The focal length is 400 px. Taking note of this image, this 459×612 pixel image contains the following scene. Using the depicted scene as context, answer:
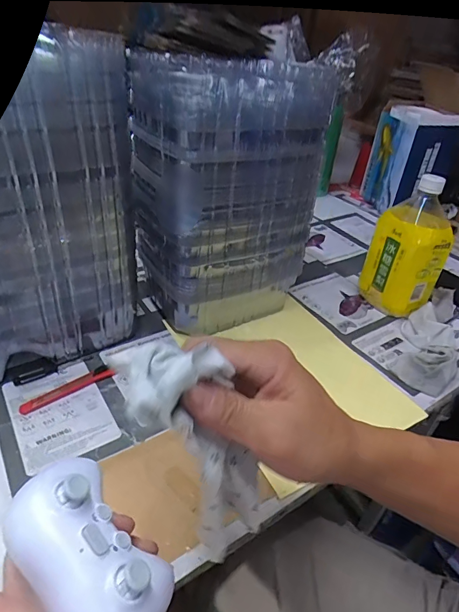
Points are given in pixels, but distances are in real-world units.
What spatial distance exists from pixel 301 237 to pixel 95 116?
0.287m

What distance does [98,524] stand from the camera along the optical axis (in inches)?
9.26

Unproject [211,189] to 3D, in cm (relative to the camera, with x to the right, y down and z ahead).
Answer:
(-1.8, -11.9, 40.5)

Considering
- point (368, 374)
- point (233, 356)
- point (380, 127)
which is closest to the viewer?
point (233, 356)

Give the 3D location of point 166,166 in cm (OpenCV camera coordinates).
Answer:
(-6.5, -14.4, 40.8)

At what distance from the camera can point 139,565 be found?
0.220 meters

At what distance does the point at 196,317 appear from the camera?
0.508 meters

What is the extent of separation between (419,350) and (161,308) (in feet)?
1.192

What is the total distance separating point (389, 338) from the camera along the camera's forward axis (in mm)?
567

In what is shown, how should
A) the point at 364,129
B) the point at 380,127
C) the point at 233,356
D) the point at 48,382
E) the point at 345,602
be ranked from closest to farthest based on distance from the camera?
the point at 233,356
the point at 345,602
the point at 48,382
the point at 380,127
the point at 364,129

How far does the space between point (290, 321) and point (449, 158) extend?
611 mm

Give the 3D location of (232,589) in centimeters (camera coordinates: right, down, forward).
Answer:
(0.3, 28.8, 40.1)

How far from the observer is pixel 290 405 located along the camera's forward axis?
223 mm

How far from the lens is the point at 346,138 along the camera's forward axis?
1421 mm

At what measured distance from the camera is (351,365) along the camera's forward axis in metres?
0.522

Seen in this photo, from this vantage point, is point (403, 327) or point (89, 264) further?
point (403, 327)

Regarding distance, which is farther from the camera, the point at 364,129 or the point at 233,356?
the point at 364,129

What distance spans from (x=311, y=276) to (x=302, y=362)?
0.213m

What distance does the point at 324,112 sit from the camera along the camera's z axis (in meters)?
0.439

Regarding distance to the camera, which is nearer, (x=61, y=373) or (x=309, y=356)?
(x=61, y=373)

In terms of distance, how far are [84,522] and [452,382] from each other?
45.2 centimetres

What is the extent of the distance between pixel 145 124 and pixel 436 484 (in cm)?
42.5

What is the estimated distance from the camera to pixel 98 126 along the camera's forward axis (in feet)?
1.167
